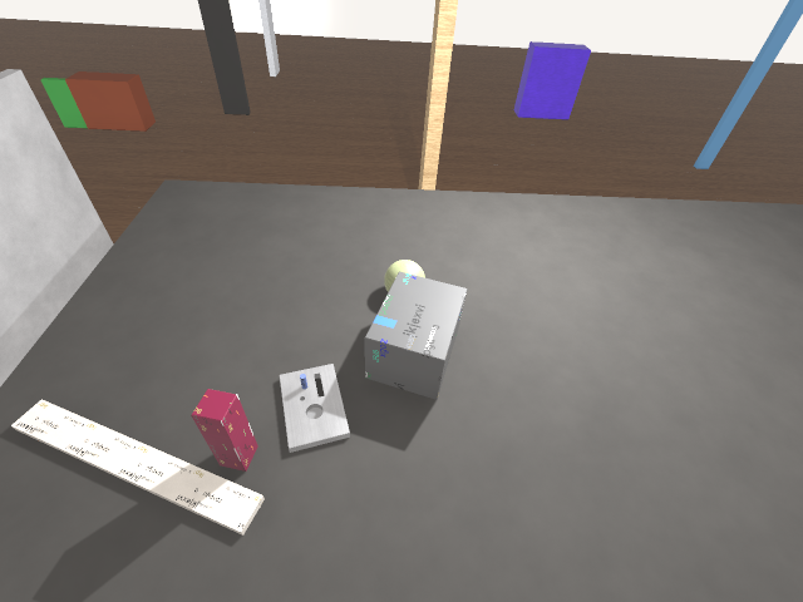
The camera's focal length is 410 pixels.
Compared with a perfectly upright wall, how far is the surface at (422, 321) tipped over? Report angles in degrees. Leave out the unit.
90

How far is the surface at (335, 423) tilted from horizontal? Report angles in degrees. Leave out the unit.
0

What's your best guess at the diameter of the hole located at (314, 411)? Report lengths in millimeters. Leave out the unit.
18

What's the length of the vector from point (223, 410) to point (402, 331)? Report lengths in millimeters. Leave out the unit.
188

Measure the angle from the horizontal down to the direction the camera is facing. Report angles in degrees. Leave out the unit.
44

